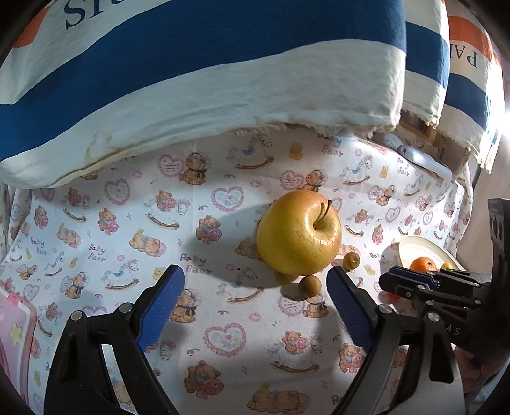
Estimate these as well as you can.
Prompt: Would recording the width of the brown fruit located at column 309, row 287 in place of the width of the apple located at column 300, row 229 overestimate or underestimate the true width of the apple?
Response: Underestimate

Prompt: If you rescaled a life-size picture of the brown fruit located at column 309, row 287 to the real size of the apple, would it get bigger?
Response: Yes

